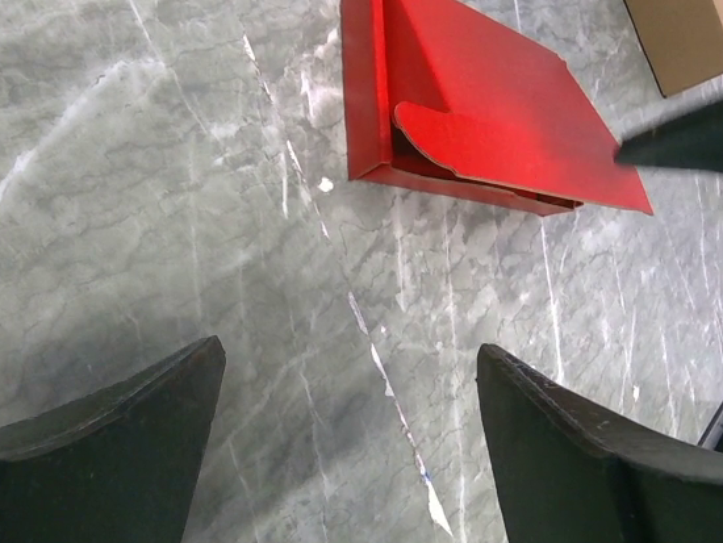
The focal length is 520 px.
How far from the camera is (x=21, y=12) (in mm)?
150

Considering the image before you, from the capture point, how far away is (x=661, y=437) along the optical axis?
8.0 centimetres

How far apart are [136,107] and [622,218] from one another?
0.30 m

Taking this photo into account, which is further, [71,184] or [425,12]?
[425,12]

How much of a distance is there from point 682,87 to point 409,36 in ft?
1.03

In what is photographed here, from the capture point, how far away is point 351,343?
0.649 feet

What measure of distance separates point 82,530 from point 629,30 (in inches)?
17.89

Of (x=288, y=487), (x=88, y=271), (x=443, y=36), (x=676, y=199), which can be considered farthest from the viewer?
(x=676, y=199)

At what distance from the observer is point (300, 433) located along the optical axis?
0.18 m

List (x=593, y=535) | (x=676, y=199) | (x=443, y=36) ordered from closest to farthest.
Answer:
1. (x=593, y=535)
2. (x=443, y=36)
3. (x=676, y=199)

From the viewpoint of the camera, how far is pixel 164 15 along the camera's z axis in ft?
0.57

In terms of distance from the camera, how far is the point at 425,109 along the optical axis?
6.36 inches

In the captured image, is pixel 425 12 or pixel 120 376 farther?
pixel 425 12

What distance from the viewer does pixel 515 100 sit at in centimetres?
20.2

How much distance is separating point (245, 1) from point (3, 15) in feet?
0.26

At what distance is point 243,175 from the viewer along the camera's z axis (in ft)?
0.60

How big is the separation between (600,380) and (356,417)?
0.572 ft

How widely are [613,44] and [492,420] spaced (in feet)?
1.14

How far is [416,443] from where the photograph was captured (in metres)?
0.21

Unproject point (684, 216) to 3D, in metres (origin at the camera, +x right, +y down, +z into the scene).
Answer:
(0.253, -0.043, 0.399)

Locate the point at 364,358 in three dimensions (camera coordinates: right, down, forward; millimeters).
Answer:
(1, 34, 201)

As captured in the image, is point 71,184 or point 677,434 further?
point 677,434

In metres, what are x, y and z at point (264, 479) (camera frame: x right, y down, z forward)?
(-0.032, 0.069, 0.169)
